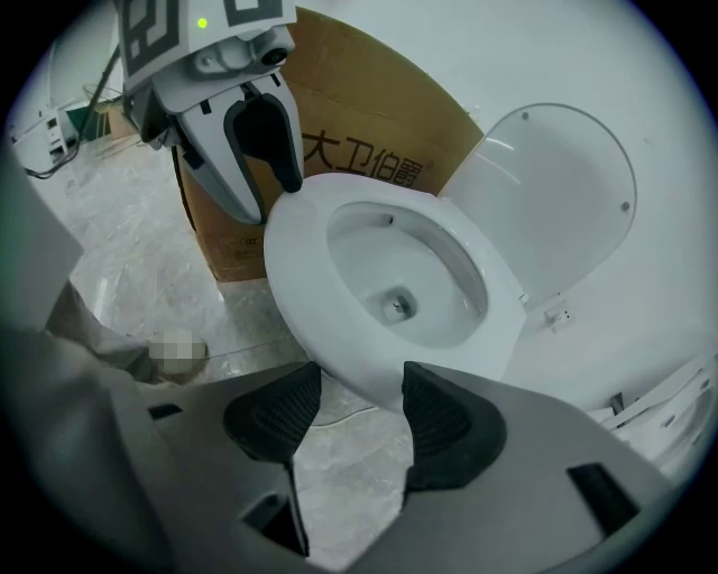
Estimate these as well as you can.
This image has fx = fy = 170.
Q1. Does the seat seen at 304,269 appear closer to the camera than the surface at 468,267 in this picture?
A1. Yep

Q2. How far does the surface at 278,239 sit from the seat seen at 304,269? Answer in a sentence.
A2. The segment joining the seat seen at 304,269 and the surface at 278,239 has a length of 0.033 metres.

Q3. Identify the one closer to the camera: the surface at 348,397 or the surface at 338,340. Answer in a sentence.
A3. Between the surface at 348,397 and the surface at 338,340, the one more in the foreground is the surface at 338,340.

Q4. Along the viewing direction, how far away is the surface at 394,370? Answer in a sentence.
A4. The surface at 394,370 sits 0.103 metres from the camera.

